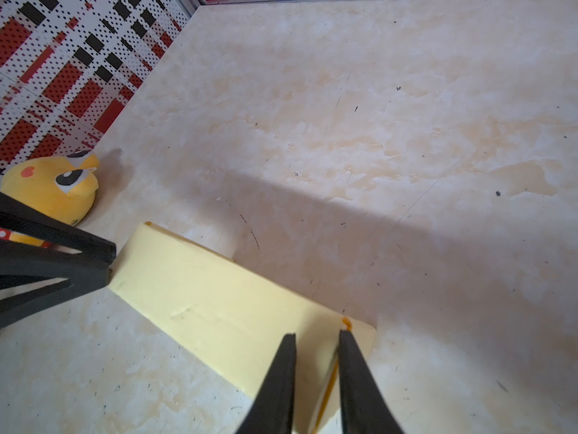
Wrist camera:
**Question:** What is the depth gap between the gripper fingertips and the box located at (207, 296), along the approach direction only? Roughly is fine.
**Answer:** Approx. 1 inch

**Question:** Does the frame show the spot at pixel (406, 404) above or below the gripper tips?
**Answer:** Below

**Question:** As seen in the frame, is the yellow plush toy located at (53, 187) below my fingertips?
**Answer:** No

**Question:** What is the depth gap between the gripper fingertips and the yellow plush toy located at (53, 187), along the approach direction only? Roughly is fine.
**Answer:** Approx. 9 inches

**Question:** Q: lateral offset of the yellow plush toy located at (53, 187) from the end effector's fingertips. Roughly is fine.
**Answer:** 13 inches to the left

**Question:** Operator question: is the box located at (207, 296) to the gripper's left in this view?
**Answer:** Yes

